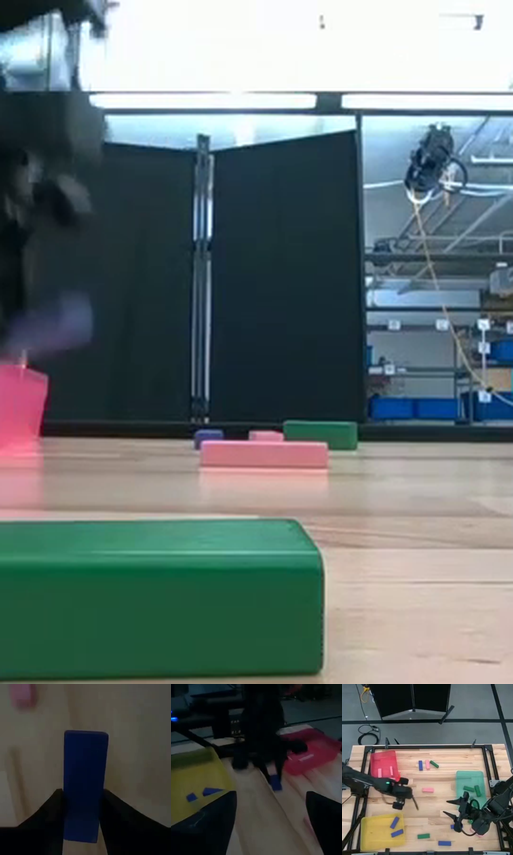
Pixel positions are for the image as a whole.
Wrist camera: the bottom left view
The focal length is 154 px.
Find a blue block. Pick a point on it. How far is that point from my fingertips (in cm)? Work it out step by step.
Where the fingertips would meet: at (83, 797), depth ~ 11.0 cm
Blue block: at (85, 765), depth ~ 9.1 cm
Ahead = object depth - fingertip depth = 9.1 - 11.0 = -1.9 cm
Right of the fingertips ~ 0.0 cm
Down from the fingertips ~ -2.2 cm
Distance = sqrt(ahead**2 + right**2 + down**2) = sqrt((-1.9)**2 + 0.0**2 + (-2.2)**2) = 2.9 cm
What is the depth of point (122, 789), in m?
0.17
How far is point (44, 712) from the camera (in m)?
0.18
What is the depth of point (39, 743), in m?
0.18
